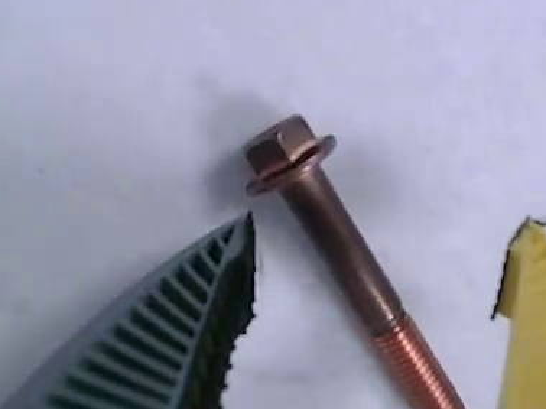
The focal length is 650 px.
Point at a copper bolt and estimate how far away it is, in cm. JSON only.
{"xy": [285, 155], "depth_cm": 12.8}
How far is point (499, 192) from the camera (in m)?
0.150
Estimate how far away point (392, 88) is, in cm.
14.7
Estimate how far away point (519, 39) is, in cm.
15.5
